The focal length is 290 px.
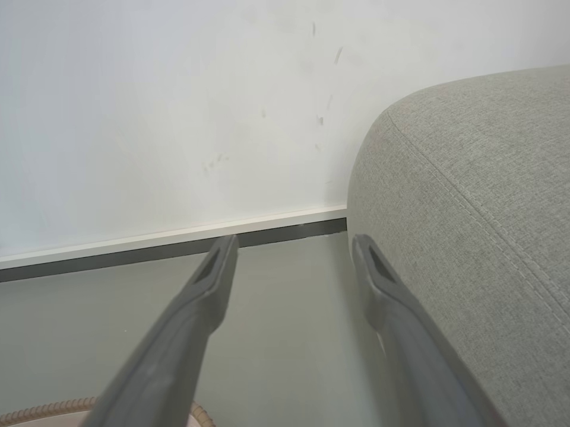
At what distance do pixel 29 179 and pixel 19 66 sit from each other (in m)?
0.199

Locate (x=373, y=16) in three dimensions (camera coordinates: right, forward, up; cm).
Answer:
(11.8, 39.8, 26.3)

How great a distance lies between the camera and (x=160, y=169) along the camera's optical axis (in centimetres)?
53.1

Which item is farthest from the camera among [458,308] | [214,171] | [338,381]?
[214,171]

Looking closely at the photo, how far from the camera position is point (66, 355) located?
1.683 feet

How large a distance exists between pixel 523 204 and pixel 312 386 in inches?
14.54

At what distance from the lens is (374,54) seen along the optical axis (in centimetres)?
42.5

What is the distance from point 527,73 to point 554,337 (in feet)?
0.923

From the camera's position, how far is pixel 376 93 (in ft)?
1.504

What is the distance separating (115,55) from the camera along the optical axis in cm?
42.4

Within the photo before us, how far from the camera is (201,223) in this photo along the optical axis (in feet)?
1.989

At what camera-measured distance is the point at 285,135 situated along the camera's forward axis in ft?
1.632

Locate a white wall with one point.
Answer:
(162, 118)

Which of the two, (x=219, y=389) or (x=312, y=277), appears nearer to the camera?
(x=219, y=389)

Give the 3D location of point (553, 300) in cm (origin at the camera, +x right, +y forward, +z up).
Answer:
(12.5, 12.2, -4.0)

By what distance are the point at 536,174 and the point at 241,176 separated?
445mm

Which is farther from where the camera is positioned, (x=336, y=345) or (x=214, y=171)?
(x=214, y=171)

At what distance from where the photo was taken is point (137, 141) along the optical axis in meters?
0.499
